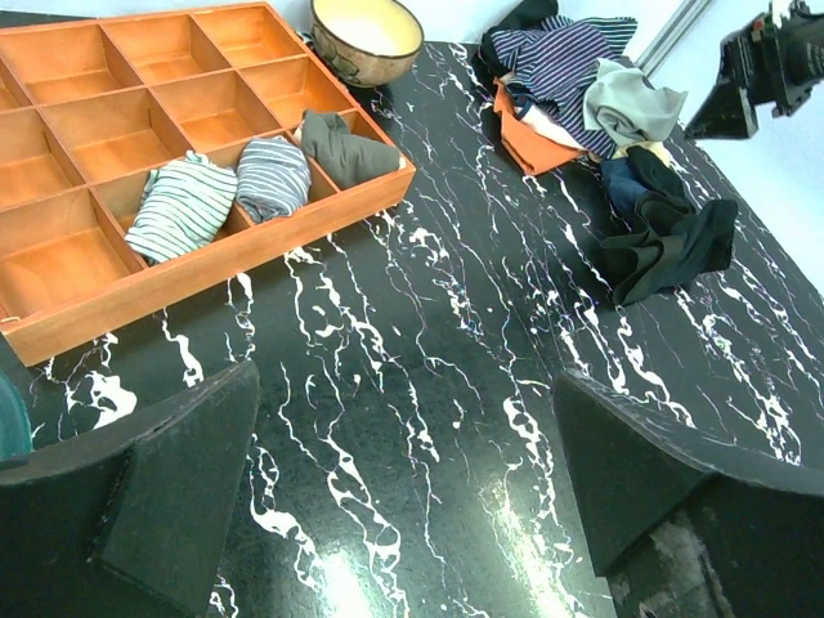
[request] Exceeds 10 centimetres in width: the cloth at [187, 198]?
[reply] no
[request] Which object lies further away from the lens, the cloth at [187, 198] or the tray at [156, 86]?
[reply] tray
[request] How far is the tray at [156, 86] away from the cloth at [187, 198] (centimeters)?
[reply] 13.7
